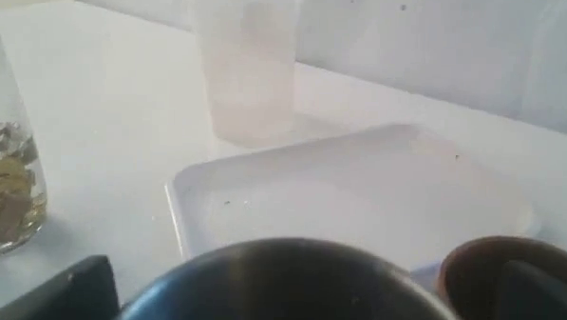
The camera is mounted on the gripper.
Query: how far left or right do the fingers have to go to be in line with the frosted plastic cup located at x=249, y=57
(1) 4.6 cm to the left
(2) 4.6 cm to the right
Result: 1
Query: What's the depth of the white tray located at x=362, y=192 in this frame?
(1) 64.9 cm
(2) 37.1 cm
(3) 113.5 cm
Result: 2
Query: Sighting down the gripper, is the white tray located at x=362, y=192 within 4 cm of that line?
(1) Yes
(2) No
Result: 2
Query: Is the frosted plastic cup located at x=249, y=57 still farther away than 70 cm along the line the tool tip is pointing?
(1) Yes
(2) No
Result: 2
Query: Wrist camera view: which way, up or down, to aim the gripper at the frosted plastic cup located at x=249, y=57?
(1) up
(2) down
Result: 1
